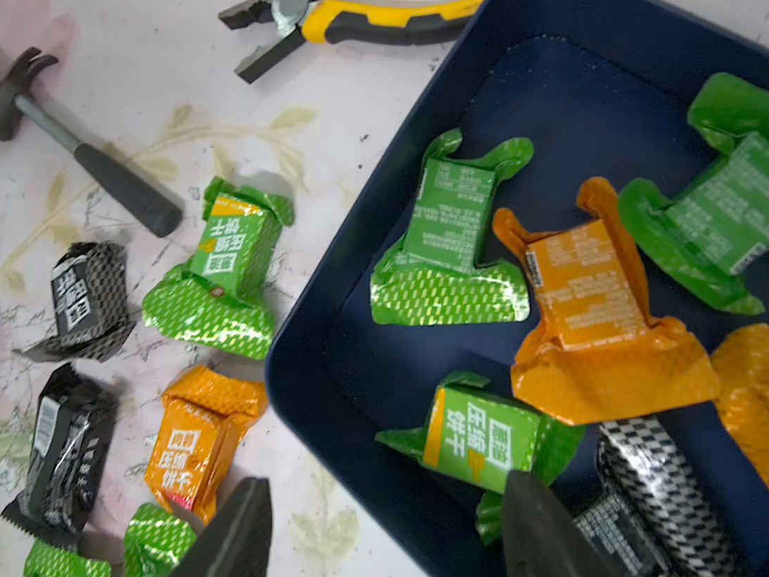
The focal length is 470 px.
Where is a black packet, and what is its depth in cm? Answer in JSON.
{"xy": [49, 510], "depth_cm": 25.3}
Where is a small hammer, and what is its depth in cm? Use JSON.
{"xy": [129, 190], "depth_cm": 26.9}
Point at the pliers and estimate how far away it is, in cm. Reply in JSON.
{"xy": [320, 20], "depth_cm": 23.4}
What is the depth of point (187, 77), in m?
0.278
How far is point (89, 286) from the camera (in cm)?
26.2
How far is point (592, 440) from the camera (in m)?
0.188
